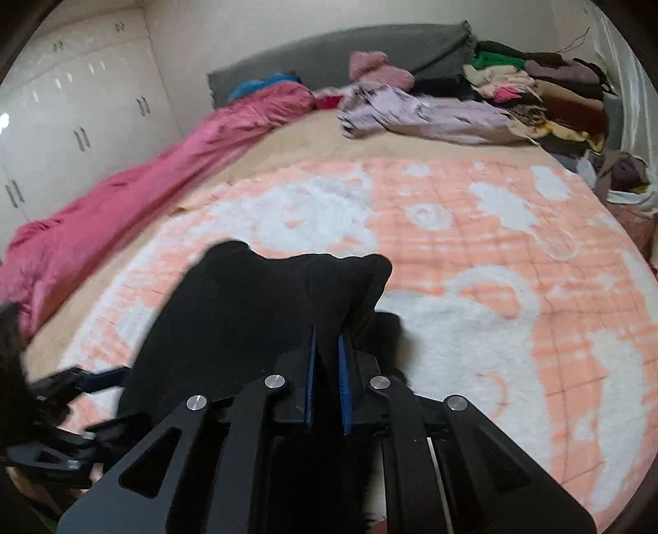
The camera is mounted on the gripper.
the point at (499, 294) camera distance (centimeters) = 19.7
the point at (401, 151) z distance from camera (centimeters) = 52.9
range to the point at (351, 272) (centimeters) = 14.3
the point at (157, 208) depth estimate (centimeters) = 62.7
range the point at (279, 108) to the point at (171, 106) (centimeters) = 195.8
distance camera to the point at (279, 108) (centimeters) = 115.8
